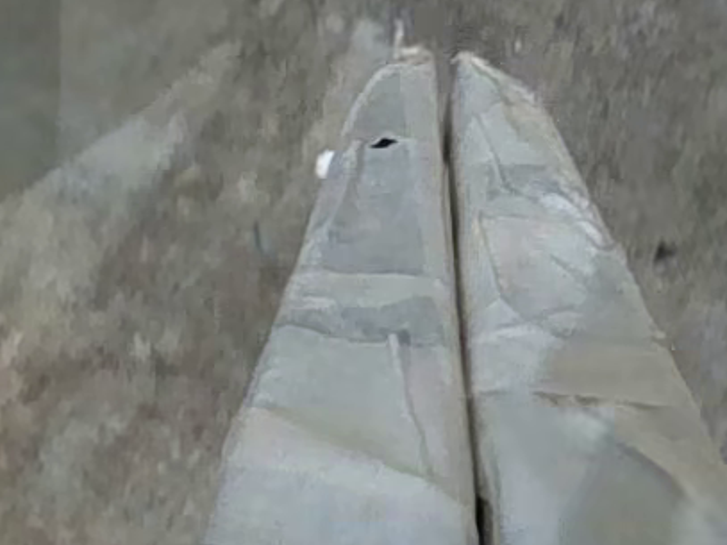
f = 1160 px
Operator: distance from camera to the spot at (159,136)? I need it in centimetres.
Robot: 73.5 centimetres
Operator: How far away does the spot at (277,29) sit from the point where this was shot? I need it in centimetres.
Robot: 75.8 centimetres
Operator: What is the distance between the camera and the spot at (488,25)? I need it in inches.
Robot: 29.7 inches
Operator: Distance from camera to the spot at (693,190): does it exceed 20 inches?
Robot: yes
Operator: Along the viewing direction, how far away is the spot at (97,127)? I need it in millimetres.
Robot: 737 millimetres
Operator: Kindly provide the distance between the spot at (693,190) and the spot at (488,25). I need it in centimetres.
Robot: 16.9 centimetres
